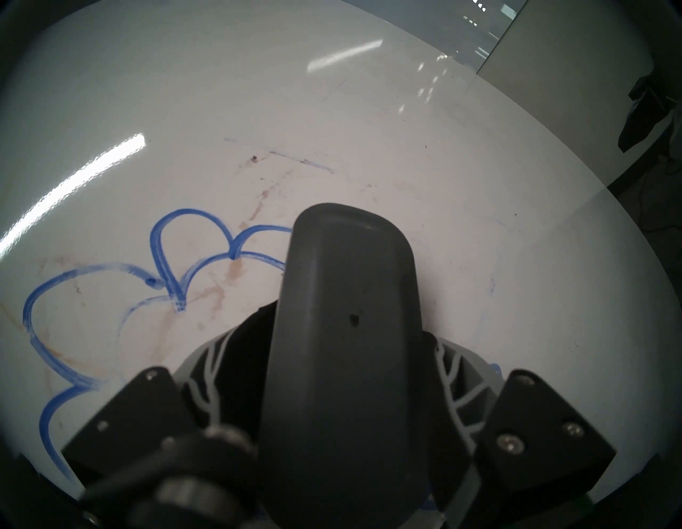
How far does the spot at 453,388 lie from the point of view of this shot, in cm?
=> 7.7cm
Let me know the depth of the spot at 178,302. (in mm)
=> 100mm
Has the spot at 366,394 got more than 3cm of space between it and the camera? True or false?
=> True
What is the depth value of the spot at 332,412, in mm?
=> 74mm
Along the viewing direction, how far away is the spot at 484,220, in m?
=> 0.204m
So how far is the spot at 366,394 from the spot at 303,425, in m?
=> 0.022m
